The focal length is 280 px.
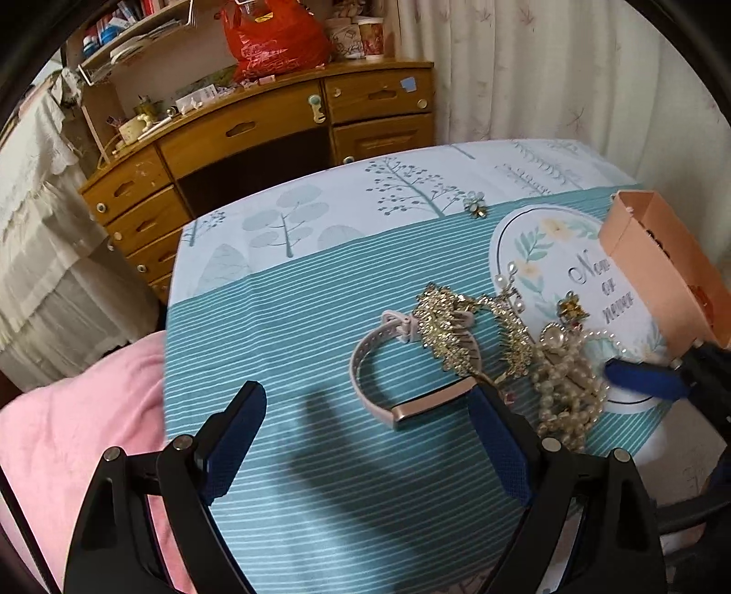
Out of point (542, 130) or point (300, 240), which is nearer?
point (300, 240)

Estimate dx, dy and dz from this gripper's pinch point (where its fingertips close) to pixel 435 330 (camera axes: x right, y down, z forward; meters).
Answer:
(0.035, -0.025, 0.004)

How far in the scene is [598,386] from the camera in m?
0.122

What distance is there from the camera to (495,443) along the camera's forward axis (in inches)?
3.25

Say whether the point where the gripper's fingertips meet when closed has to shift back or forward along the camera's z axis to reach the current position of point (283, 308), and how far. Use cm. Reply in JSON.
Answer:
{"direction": "forward", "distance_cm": 5.1}

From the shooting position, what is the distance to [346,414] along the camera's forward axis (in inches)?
5.45

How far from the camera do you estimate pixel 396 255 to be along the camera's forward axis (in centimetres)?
19.8

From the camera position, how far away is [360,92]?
624mm

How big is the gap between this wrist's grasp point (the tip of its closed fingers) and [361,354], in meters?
0.017

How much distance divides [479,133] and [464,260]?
645 millimetres

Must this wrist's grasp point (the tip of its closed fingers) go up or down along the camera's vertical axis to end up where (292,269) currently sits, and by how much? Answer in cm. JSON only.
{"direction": "up", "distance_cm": 6.4}

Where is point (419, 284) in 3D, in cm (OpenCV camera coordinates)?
(3.7, -1.7, 18.1)

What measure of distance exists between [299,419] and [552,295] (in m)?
0.180

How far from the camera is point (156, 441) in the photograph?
259 millimetres

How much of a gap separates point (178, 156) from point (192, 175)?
0.084 meters

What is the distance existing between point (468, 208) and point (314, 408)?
0.645 feet

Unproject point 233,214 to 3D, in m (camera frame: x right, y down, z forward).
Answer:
(-0.137, -0.100, 0.260)

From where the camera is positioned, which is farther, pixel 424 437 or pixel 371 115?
pixel 371 115

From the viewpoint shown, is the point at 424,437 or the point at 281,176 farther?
the point at 281,176

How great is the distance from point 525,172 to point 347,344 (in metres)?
0.285

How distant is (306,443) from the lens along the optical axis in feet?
0.430

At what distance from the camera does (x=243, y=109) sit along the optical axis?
1.847ft

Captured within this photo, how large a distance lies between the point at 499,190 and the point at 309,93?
2.129 feet

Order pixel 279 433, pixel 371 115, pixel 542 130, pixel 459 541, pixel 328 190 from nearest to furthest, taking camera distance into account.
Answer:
pixel 459 541 → pixel 279 433 → pixel 328 190 → pixel 542 130 → pixel 371 115

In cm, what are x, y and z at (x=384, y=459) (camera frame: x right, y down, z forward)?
(1.0, 7.3, 12.3)

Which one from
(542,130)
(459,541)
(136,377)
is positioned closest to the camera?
(459,541)

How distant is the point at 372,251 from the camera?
203 millimetres
